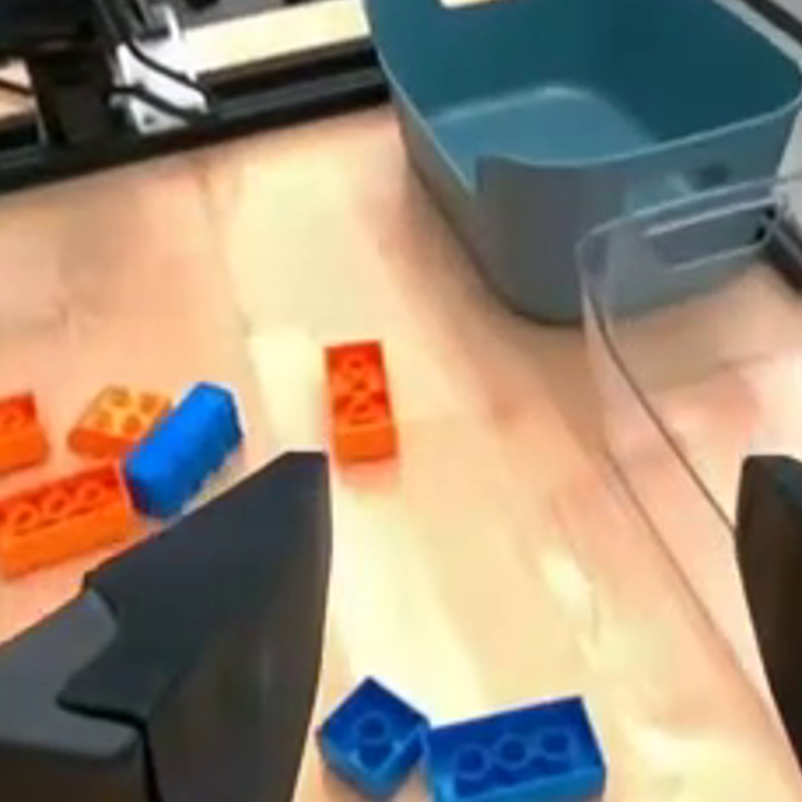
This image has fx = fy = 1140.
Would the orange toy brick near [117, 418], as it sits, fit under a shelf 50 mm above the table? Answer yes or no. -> Yes
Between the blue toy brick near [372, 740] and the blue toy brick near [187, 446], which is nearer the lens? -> The blue toy brick near [372, 740]
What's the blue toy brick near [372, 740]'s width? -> 37 mm
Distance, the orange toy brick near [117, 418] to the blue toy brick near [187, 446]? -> 53 mm
